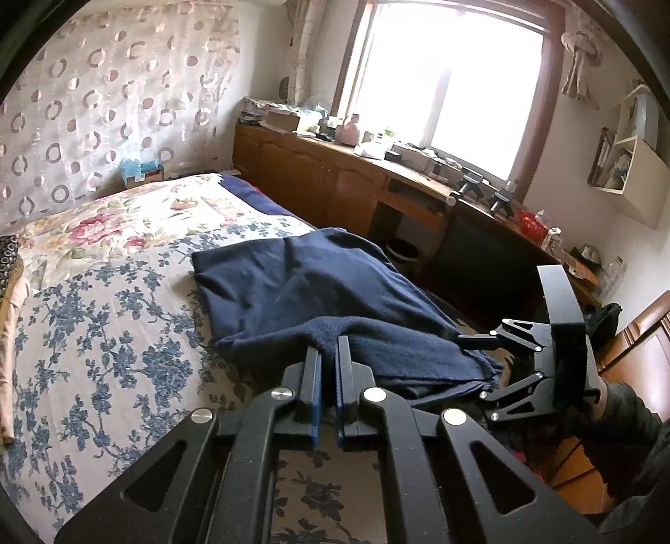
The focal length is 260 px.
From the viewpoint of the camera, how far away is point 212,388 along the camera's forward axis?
0.667 ft

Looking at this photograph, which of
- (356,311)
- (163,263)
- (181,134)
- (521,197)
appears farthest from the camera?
(181,134)

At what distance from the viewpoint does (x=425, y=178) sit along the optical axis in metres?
1.364

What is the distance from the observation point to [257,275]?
310mm

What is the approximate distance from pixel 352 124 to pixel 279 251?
155.3 centimetres

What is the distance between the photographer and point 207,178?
1.216 meters

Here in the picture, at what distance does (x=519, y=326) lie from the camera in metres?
0.218

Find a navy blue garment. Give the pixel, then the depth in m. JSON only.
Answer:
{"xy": [301, 285], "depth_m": 0.293}

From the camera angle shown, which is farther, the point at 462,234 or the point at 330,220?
the point at 330,220

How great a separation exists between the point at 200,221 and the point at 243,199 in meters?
0.288

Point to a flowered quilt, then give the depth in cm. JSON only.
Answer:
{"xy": [125, 218], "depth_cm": 76.9}

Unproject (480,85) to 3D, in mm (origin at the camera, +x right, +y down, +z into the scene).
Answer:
(965, -1253, 1062)

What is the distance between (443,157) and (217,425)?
5.990 ft

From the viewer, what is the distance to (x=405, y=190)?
4.254 ft

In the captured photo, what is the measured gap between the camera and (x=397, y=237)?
1658mm

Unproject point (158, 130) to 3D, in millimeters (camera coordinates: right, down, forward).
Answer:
(-1221, -1100, 1330)

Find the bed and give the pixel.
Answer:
[104, 335]

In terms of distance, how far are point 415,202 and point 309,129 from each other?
94.0cm

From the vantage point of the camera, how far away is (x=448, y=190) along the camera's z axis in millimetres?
1263

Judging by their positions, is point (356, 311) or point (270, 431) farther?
point (356, 311)
